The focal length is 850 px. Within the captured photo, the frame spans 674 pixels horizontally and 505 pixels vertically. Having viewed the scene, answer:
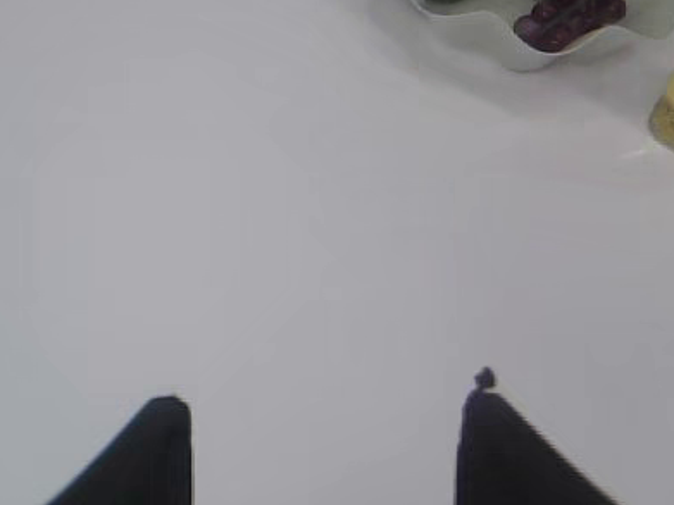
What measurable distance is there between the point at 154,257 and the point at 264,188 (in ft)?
0.245

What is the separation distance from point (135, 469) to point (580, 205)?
421 millimetres

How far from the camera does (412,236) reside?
45.5cm

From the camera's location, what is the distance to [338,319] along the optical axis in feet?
1.372

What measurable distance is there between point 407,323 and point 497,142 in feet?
0.472

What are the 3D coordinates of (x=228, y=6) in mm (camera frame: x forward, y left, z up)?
(559, 72, 164)

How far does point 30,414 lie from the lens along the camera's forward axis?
37.0 cm

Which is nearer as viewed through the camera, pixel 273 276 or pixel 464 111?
pixel 273 276

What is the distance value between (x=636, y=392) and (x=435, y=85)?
0.224 meters

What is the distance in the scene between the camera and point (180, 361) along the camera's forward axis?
0.395 m

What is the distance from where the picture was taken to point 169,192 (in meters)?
0.456

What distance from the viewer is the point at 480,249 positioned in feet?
1.495

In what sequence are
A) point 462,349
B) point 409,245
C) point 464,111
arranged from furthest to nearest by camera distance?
point 464,111, point 409,245, point 462,349

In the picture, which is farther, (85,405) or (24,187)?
(24,187)

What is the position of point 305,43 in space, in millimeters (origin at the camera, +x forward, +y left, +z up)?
(544, 20, 134)

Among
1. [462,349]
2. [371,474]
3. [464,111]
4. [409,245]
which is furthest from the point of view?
[464,111]

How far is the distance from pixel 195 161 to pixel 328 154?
76 millimetres

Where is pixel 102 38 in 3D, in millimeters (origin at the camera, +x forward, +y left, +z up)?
(526, 147, 134)

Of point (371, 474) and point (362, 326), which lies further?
point (362, 326)

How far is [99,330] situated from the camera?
400 millimetres

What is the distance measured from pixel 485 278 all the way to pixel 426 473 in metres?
0.114

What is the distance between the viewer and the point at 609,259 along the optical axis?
1.508 feet

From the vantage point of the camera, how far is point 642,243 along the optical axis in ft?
1.538
